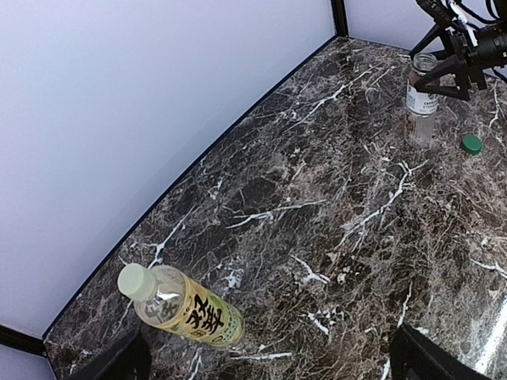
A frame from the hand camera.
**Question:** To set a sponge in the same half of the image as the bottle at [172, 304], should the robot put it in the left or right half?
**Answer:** Left.

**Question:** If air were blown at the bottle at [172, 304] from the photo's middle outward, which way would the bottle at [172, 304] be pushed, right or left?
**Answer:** Left.

